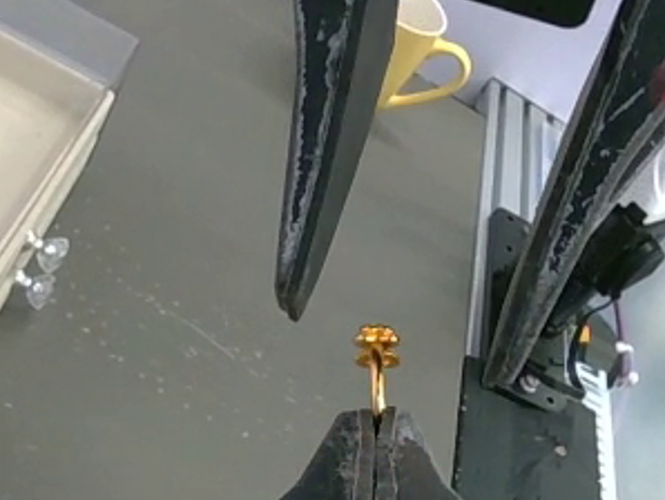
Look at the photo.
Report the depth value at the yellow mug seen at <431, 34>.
I'd say 674 mm.
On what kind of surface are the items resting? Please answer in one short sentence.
The items are resting on a flat grey surface.
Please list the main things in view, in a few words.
Mug, drawer box, gold-coloured knob-like object, gripper, metal rail
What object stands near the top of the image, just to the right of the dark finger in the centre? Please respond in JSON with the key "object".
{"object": "yellow mug"}
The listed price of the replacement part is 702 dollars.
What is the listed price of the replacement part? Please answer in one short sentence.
The listed price of the replacement part is 702 dollars.
